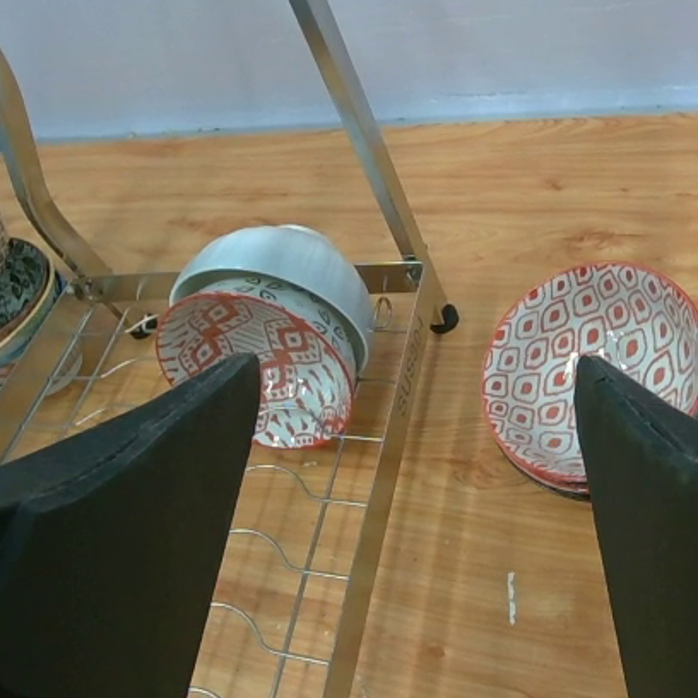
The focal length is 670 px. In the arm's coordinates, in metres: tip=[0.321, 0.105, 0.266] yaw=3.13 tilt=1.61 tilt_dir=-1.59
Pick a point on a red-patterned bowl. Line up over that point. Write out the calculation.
Red-patterned bowl: at (621, 313)
Spot straight below the gripper: (548, 657)
Error right in the image ≈ 0.065 m
Error up in the image ≈ 0.152 m
Image right, in the arm's axes = (cos(yaw), sin(yaw)) = (cos(3.13), sin(3.13)) = (-1.000, 0.012)
Image up, in the arm's axes = (-sin(yaw), cos(yaw)) = (-0.012, -1.000)
Move = error right · image right + error up · image up = 0.065 · (-1.000, 0.012) + 0.152 · (-0.012, -1.000) = (-0.067, -0.151) m
Goal = tip + move = (0.321, 0.105) + (-0.067, -0.151) = (0.254, -0.046) m
Distance to move = √((-0.067)² + (-0.151)²) = 0.165 m
Lined up to begin with (within 0.02 m)? 0.165 ≥ 0.02, so no
